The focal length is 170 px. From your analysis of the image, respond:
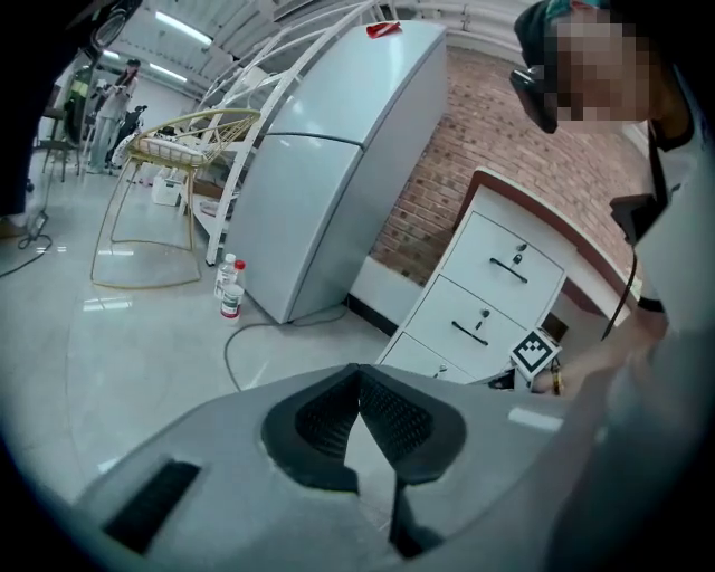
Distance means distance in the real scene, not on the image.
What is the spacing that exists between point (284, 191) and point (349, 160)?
244 mm

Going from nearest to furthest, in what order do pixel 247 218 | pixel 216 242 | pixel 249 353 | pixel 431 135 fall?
pixel 249 353
pixel 247 218
pixel 216 242
pixel 431 135

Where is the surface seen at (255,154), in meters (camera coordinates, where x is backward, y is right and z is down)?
(-0.599, -0.475, -0.580)

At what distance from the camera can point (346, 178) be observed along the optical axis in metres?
0.436

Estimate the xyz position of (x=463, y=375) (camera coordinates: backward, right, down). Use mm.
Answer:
(-381, 286, 262)

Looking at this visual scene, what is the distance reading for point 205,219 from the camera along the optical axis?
72.3 cm

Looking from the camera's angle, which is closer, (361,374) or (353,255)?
(361,374)

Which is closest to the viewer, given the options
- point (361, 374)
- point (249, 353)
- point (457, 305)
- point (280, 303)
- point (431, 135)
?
point (361, 374)

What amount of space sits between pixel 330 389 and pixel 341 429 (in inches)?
1.51

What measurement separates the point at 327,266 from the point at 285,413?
60.1cm

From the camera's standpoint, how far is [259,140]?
594 mm

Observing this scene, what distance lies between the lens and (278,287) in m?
0.536

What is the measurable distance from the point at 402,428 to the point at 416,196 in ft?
3.498

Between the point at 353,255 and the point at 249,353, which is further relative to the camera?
the point at 353,255

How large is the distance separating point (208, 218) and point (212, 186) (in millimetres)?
1058

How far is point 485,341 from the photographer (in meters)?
0.355

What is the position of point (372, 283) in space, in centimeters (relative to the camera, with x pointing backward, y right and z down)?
(-100.7, 8.5, 1.7)

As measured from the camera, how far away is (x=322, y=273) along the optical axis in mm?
625

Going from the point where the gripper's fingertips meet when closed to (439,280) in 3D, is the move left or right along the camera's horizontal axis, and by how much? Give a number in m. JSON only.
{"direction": "right", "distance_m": 0.200}

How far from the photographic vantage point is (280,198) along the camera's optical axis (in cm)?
50.9

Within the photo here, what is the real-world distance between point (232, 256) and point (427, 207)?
3.170 ft

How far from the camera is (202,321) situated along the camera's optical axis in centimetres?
41.9

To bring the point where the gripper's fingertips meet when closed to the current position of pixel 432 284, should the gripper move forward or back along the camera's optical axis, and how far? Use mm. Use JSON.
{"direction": "forward", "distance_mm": 305}

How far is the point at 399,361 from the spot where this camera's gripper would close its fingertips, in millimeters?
406

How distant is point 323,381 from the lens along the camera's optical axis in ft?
0.266

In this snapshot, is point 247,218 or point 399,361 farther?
point 247,218

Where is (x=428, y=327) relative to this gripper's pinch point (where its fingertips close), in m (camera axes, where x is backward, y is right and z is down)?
(-0.312, 0.179, 0.074)
